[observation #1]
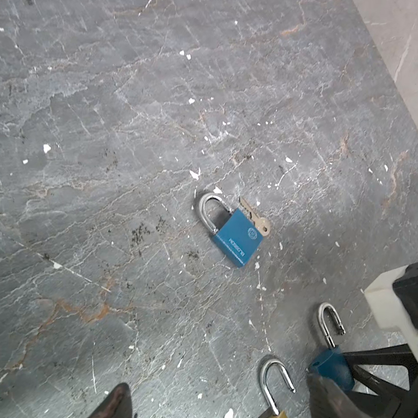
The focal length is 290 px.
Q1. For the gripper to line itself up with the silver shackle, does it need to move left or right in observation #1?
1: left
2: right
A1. 2

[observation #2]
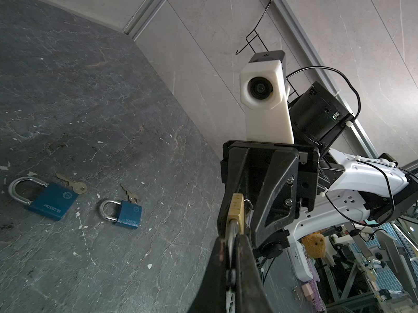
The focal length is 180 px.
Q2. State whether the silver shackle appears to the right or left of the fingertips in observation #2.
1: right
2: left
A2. 2

